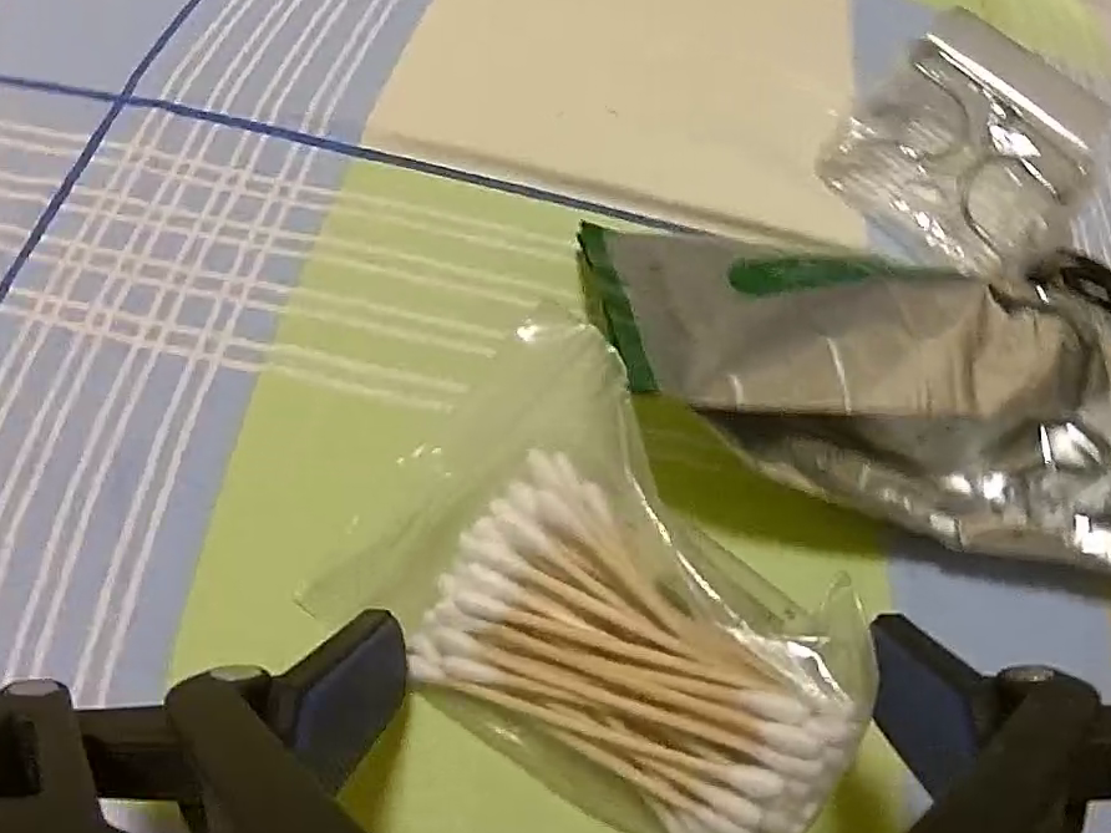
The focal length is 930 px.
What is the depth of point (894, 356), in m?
0.189
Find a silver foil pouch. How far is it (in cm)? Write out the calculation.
Location: (987, 415)
Opposite edges: (909, 530), (955, 273)
Apparent size = √((955 - 909)² + (530 - 273)²) = 261 px
Actual size ≈ 5.9 cm
Depth = focal length × actual size / apparent size = 930 × 5.9 / 261 = 21.0 cm
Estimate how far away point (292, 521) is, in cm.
17.4
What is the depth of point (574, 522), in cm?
16.8
